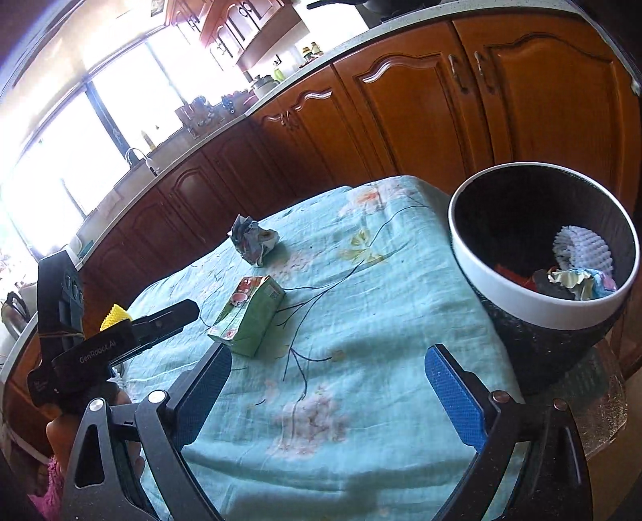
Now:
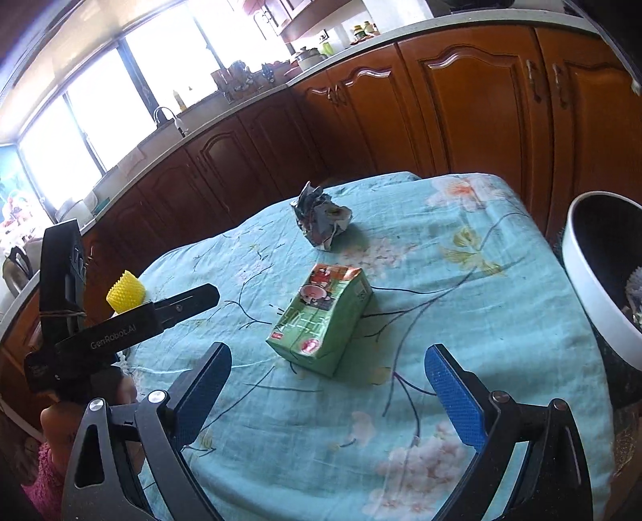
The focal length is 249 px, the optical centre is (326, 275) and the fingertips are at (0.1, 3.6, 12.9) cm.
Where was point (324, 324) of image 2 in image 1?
[241, 317]
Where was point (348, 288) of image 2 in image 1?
[259, 291]
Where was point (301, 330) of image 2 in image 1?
[228, 324]
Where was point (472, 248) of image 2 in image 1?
[364, 245]
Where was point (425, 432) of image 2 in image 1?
[310, 390]
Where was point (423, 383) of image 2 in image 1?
[307, 353]
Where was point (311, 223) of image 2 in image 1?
[246, 246]
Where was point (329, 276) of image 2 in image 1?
[250, 284]
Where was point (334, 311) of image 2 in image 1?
[248, 308]
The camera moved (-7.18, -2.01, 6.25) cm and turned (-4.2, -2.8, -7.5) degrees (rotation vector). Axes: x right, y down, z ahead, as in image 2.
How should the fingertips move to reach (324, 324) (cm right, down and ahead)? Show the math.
Match in image 1: (241, 317)
Lens distortion: too large to triangulate
Depth ≈ 16.8 cm
Right of the camera = (x - centre x) · depth / focal length = (324 - 326) · 16.8 / 249 = -0.1 cm
Down from the camera = (y - centre y) · depth / focal length = (324 - 275) · 16.8 / 249 = 3.3 cm
From the fingertips = (right, down, depth) - fingertips = (-0.1, 3.3, 16.8) - (0.1, 3.6, 12.9) = (-0.2, -0.3, 3.9) cm
Would closing now pinch that exact spot? no
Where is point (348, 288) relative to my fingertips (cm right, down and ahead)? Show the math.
Match in image 1: (259, 291)
Lens distortion: small
Corrected for the turn = (259, 291) rotated by (4.2, 2.8, 7.5) degrees = (272, 265)
Disparity in x = 272 - 348 = -76 px
Pixels from centre = 272 - 326 = -54 px
Depth = (focal length · move right - pixels from centre · move ahead) / disparity = (249 · (-7.18) - (-54) · 6.25) / (-76) = (-1787.82 - (-337.5)) / (-76) = -1450.32 / (-76) = 19.1 cm
Right of the camera = (x - centre x) · depth / focal length = (348 - 326) · 19.1 / 249 = 1.7 cm
Down from the camera = (y - centre y) · depth / focal length = (288 - 275) · 19.1 / 249 = 1.0 cm
From the fingertips = (right, down, depth) - fingertips = (1.7, 1.0, 19.1) - (0.1, 3.6, 12.9) = (1.6, -2.6, 6.2) cm
Would closing now pinch that exact spot? no
